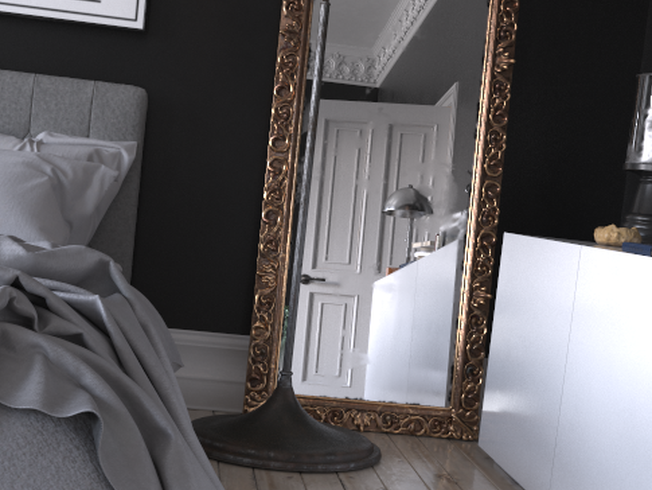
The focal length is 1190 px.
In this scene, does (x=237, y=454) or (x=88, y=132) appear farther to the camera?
(x=88, y=132)

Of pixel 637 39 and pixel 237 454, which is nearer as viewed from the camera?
pixel 237 454

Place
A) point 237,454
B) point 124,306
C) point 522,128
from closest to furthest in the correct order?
point 124,306
point 237,454
point 522,128

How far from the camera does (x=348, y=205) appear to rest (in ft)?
16.2

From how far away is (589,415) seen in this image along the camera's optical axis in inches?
135

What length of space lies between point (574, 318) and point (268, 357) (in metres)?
1.58

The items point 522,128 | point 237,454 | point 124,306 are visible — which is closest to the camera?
point 124,306

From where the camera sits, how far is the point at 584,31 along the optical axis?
16.8 ft

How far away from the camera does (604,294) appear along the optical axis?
3427 millimetres

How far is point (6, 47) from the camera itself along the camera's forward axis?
487cm

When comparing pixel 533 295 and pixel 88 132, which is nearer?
pixel 533 295

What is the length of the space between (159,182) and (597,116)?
6.21ft

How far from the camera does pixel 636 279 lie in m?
3.20

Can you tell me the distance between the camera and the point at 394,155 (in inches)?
195

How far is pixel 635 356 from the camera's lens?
10.3 feet

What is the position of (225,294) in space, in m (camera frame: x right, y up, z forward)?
(-0.42, -0.21, 5.02)

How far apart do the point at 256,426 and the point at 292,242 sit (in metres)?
0.91

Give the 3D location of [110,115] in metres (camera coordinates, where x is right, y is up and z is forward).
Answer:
(-0.85, 0.51, 4.77)

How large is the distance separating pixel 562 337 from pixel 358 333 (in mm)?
1314

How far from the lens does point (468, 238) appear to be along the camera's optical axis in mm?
4965

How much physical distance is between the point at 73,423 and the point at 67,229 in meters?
2.18

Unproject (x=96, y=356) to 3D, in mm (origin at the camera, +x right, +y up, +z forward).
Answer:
(-471, -228, 2441)

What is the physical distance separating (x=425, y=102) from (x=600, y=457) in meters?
2.08
